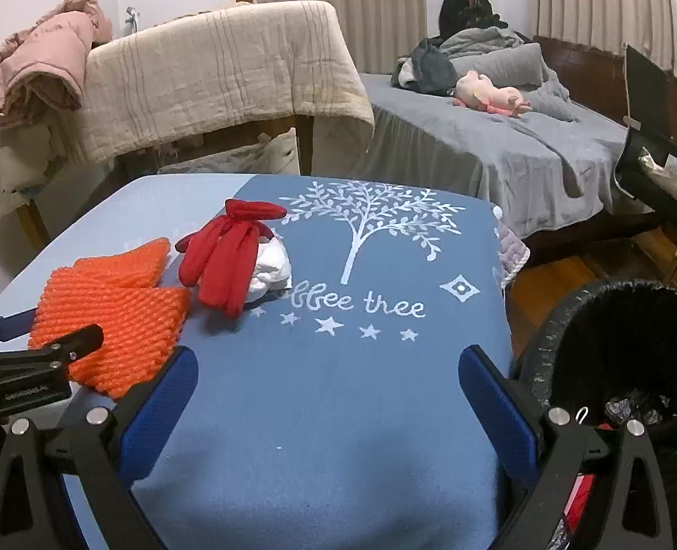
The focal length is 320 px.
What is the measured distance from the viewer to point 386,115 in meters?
1.099

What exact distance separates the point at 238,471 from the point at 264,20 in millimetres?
719

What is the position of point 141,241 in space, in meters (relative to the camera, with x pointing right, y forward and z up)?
(-0.229, 0.319, 0.037)

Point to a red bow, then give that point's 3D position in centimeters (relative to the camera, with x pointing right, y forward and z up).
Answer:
(229, 254), at (-7.8, 21.9, 1.4)

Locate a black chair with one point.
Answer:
(672, 181)

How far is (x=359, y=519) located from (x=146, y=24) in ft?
9.442

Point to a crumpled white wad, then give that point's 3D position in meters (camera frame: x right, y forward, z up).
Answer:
(271, 267), at (-0.049, 0.228, 0.005)

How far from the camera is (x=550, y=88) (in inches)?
45.52

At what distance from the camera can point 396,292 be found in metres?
0.250

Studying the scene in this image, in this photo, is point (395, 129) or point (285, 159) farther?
point (285, 159)

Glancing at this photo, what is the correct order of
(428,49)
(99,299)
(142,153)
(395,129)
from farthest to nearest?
(142,153) > (428,49) > (395,129) > (99,299)

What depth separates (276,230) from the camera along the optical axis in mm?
324

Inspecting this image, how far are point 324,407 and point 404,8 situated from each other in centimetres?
301.0

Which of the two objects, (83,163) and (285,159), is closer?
(83,163)

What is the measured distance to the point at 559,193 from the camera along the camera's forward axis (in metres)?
0.808

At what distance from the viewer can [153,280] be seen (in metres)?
0.245

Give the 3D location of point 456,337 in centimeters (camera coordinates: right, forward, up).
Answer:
(8.3, 21.2, -4.5)

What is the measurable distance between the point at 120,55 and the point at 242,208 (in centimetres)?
58.2

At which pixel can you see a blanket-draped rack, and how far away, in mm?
(224,72), 533 mm

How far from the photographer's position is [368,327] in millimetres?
225

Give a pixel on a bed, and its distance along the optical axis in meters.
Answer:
(510, 140), 0.743 meters

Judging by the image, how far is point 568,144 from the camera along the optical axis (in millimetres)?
791

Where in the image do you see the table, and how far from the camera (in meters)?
(328, 468), 0.149 meters
